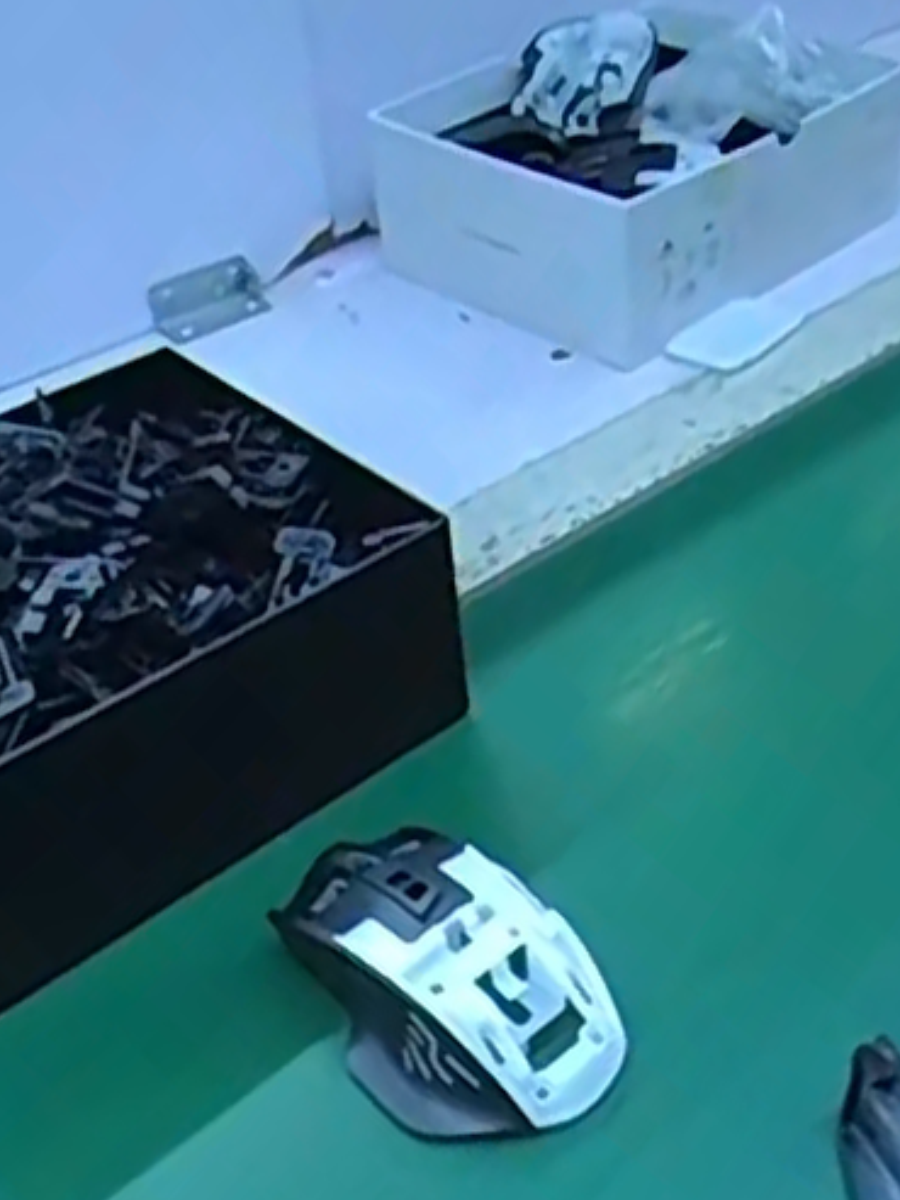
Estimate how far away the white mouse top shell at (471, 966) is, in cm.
43.0
